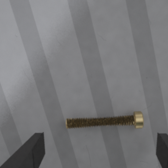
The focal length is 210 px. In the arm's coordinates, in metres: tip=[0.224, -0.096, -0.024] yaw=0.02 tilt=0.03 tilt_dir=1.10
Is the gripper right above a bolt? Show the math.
Bolt: at (117, 120)
Going straight down, the gripper lands at: (100, 134)
Error right in the image ≈ 0.012 m
Error up in the image ≈ 0.015 m
Image right, in the arm's axes = (cos(yaw), sin(yaw)) = (cos(0.02), sin(0.02)) = (1.000, 0.020)
Image up, in the arm's axes = (-sin(yaw), cos(yaw)) = (-0.020, 1.000)
Move = error right × image right + error up × image up = 0.012 × (1.000, 0.020) + 0.015 × (-0.020, 1.000) = (0.012, 0.015) m
Target = tip + move = (0.224, -0.096) + (0.012, 0.015) = (0.236, -0.081) m
Length of the move = √(0.012² + 0.015²) = 0.019 m
Lined up (within 0.02 m)? 0.019 < 0.02, so yes
